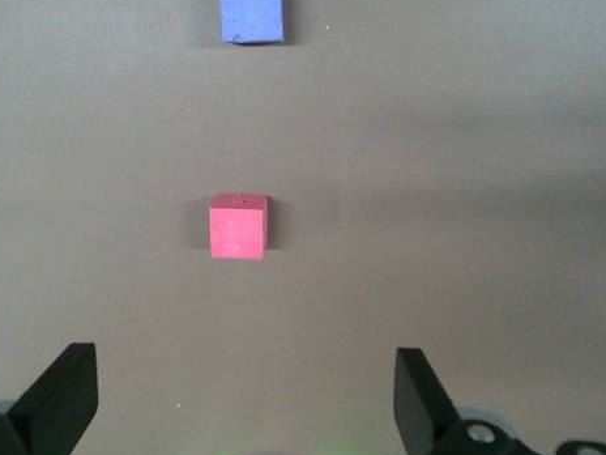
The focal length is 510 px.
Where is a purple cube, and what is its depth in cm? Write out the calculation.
Location: (251, 9)
Opposite edges: (220, 11), (284, 11)
Size in pixels = 284 - 220 = 64 px
Physical size ≈ 6.5 cm
Distance from the camera = focal length * physical size / size in pixels = 510 * 6.5 / 64 = 51.8 cm
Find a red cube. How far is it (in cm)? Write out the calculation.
Location: (239, 226)
Opposite edges: (239, 194), (239, 258)
Size in pixels = 258 - 194 = 64 px
Physical size ≈ 7.6 cm
Distance from the camera = focal length * physical size / size in pixels = 510 * 7.6 / 64 = 60.6 cm
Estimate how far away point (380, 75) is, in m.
0.576
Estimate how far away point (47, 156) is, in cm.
61.9
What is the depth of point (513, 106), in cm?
57.7
